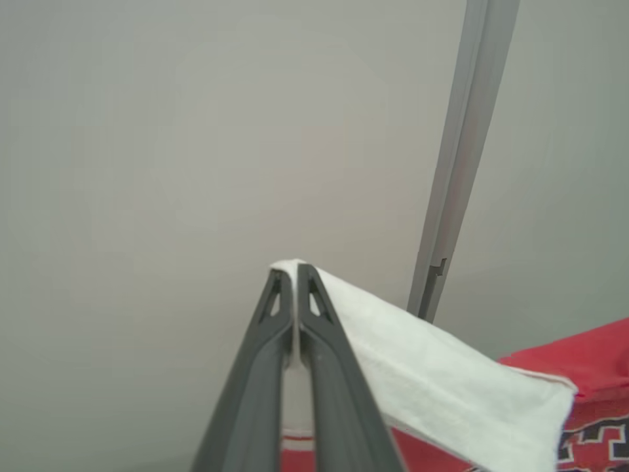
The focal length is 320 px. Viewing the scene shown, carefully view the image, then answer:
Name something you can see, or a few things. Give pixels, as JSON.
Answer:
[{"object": "white sleeve", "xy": [439, 380]}]

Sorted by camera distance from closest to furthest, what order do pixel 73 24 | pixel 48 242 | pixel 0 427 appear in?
1. pixel 73 24
2. pixel 48 242
3. pixel 0 427

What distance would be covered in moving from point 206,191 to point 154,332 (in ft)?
0.68

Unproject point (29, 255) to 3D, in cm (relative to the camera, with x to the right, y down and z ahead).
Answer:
(-29.5, 2.0, 31.1)

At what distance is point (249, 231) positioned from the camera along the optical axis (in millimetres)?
389

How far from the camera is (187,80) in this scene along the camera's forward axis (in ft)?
0.98

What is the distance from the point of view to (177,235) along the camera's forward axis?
0.36m

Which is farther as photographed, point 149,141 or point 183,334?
point 183,334

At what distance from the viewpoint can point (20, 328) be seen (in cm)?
33.8

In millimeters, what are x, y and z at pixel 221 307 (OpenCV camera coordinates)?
(-127, 98, 426)

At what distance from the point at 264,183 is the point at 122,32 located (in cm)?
18.6

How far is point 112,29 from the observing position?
0.855ft

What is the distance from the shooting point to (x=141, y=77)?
28.4 centimetres

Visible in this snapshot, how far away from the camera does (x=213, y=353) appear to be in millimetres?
458

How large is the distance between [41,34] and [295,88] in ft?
0.72

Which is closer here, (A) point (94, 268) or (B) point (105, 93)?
(B) point (105, 93)

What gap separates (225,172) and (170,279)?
149 millimetres

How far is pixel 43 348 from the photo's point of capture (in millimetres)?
359
